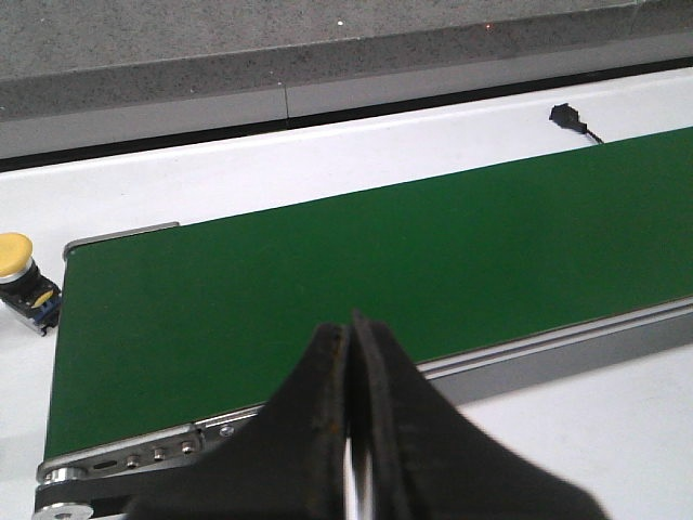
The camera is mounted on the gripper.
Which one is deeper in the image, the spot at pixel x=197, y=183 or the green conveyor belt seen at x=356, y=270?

The spot at pixel x=197, y=183.

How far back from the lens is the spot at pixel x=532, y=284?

Around 34.0 centimeters.

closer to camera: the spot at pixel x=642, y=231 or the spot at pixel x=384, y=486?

The spot at pixel x=384, y=486.

